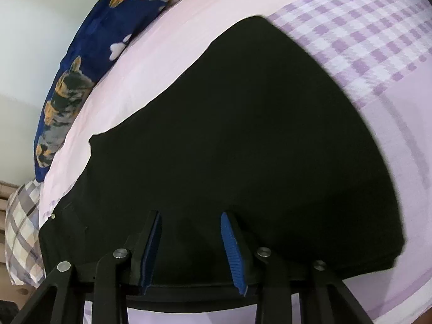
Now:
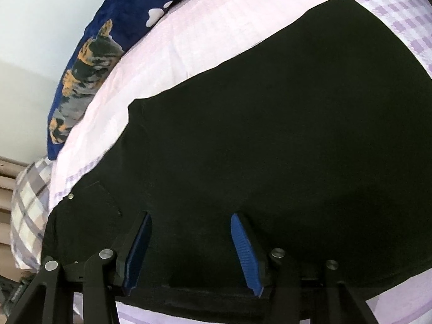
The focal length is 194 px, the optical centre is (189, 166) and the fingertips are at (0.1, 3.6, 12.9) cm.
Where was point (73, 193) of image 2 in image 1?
[55, 214]
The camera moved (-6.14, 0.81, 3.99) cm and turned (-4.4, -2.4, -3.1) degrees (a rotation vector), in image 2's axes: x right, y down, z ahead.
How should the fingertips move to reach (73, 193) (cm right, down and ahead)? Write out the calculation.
Same point in image 1: (55, 214)
Lens distortion: too large to triangulate
Depth by eye ≈ 29.0 cm
Right of the camera ≈ -20.1 cm
Down from the camera ≈ 4.6 cm
Offset = (right, down, depth) − fingertips = (-20.1, 4.6, 29.0) − (0.1, 3.6, 12.9) = (-20.2, 1.0, 16.1) cm
Between the fingers? no
